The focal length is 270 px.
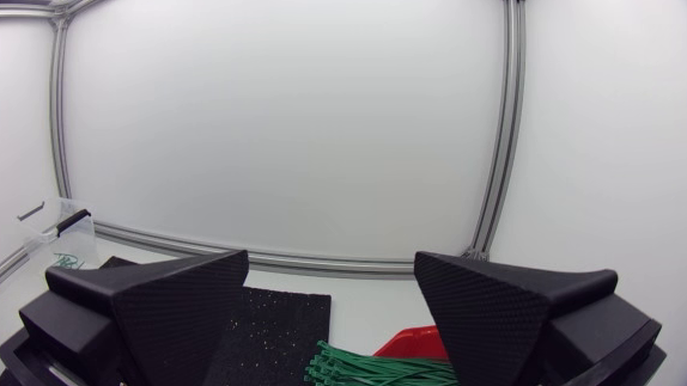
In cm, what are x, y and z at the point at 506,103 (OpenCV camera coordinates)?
(36.7, -19.7, 50.5)

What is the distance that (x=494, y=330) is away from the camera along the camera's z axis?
5.3 centimetres

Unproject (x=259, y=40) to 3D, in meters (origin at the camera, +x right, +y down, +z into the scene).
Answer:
(-0.176, -0.322, 0.488)

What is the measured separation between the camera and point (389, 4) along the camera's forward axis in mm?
466

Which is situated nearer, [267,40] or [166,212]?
[267,40]

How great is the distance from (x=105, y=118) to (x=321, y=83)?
2.047ft

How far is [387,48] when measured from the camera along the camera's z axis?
50.3cm

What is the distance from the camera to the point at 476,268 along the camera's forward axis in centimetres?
6.6

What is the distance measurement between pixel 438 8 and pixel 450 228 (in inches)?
20.65

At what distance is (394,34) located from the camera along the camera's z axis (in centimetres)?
49.1

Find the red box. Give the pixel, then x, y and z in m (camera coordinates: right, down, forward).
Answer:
(412, 342), at (0.097, 0.209, 0.330)

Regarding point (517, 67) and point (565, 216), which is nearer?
point (565, 216)

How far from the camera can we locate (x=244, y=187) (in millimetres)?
602

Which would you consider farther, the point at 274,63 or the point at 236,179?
the point at 236,179

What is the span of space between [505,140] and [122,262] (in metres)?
0.982

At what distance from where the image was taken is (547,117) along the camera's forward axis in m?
0.407

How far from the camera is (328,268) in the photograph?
627 mm

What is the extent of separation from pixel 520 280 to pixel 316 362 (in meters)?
0.335
